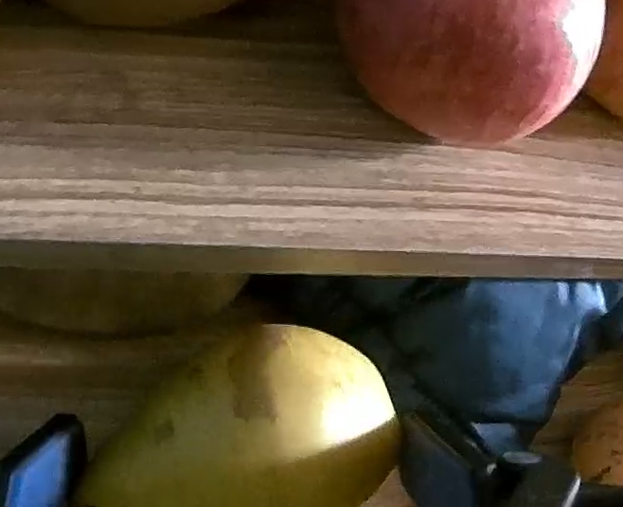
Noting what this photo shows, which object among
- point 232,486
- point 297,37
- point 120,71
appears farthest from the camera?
point 297,37

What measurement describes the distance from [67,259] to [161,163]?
27 mm

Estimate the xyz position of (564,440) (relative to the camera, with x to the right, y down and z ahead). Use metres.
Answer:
(0.083, 0.060, 0.212)

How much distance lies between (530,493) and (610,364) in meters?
0.16

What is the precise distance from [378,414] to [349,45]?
75 mm

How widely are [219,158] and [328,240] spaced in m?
0.03

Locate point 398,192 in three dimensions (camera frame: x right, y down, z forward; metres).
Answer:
(0.019, -0.013, 0.155)

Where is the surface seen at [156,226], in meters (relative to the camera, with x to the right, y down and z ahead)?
(-0.030, -0.005, 0.133)

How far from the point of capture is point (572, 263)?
16.7cm

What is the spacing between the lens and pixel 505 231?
0.524 ft

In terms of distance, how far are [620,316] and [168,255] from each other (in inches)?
5.44

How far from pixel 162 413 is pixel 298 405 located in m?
0.03

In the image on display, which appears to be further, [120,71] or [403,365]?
[403,365]

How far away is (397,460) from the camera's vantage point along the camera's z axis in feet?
0.47

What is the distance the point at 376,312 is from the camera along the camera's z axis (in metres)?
0.18

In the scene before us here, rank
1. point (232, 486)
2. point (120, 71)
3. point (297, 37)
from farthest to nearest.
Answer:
point (297, 37) > point (120, 71) > point (232, 486)

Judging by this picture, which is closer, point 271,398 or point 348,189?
point 271,398

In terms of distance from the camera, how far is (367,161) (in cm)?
15.6

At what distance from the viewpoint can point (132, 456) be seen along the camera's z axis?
13.0 centimetres

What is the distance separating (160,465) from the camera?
0.13 metres

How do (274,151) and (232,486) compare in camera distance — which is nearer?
(232,486)

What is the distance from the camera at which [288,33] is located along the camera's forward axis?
0.546 ft

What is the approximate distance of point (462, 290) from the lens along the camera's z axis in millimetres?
171
